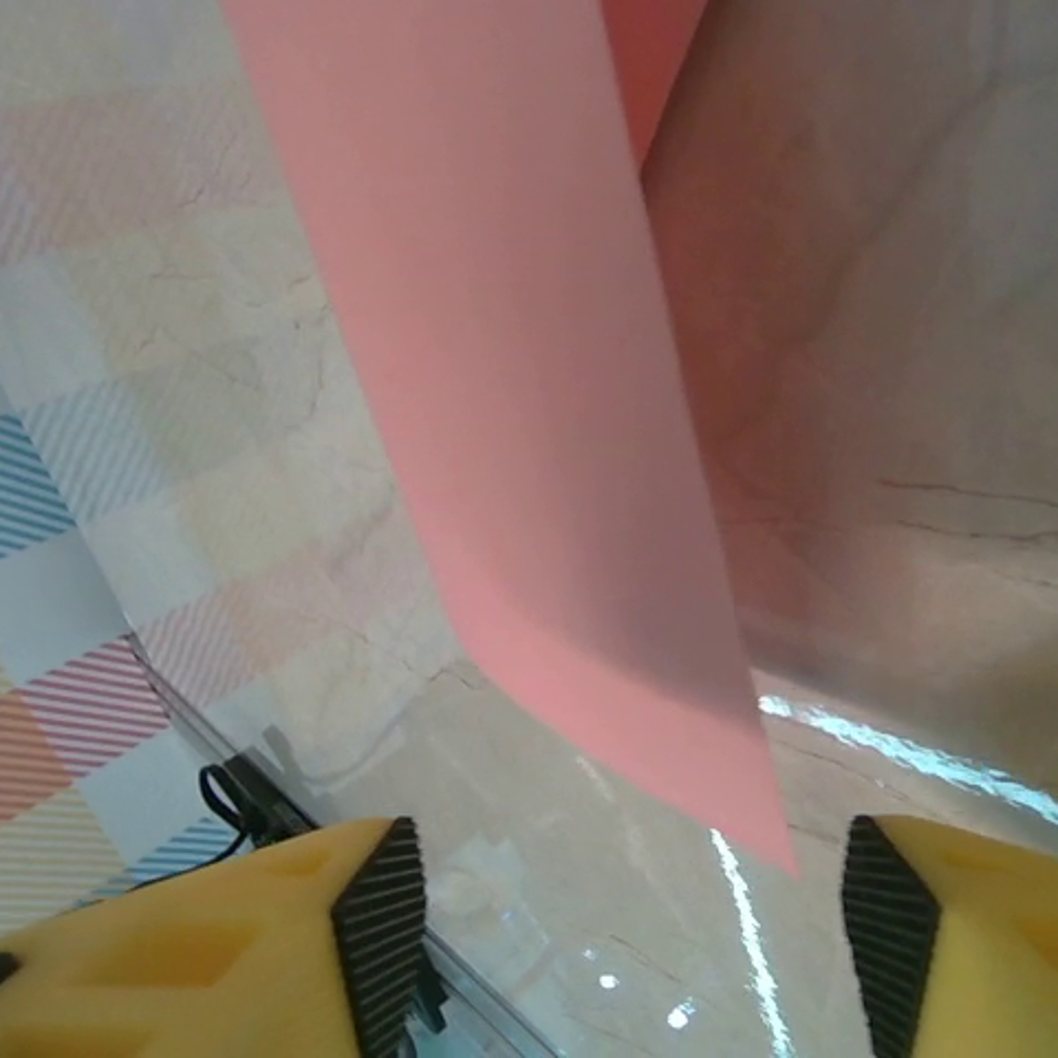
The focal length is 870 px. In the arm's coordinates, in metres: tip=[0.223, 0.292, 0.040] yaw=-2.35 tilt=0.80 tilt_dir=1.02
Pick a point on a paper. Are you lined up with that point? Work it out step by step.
Paper: at (508, 375)
Where the gripper would land, going straight down: (802, 705)
Error right in the image ≈ -0.049 m
Error up in the image ≈ 0.031 m
Image right, in the arm's axes = (cos(yaw), sin(yaw)) = (cos(-2.35), sin(-2.35)) = (-0.703, -0.711)
Image up, in the arm's axes = (-sin(yaw), cos(yaw)) = (0.711, -0.703)
Move = error right × image right + error up × image up = -0.049 × (-0.703, -0.711) + 0.031 × (0.711, -0.703) = (0.056, 0.013) m
Goal = tip + move = (0.223, 0.292) + (0.056, 0.013) = (0.279, 0.305) m
Length of the move = √(0.056² + 0.013²) = 0.057 m
Lined up (within 0.02 m)? 0.057 ≥ 0.02, so no
